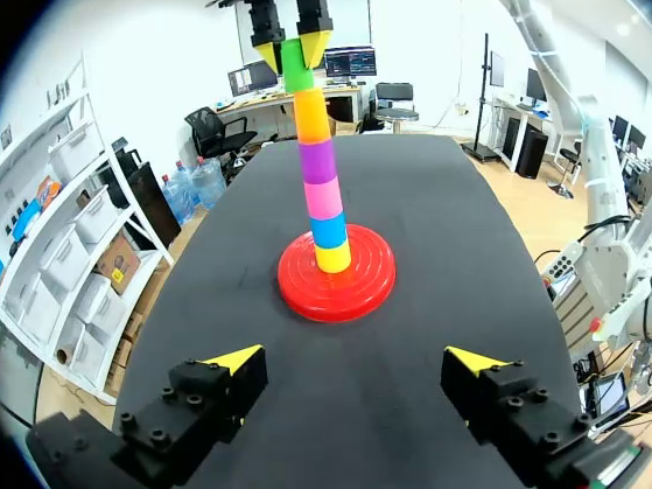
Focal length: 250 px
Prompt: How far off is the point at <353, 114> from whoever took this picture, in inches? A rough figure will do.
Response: Somewhere near 86 in.

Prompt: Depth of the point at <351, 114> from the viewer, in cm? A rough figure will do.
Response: I'd say 223 cm.

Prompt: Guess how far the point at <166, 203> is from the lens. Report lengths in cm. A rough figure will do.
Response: Roughly 165 cm from the viewpoint.

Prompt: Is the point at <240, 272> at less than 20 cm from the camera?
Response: No

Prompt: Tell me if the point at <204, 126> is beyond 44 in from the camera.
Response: Yes

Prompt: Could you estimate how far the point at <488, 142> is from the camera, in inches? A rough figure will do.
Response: Roughly 83 in from the viewpoint.

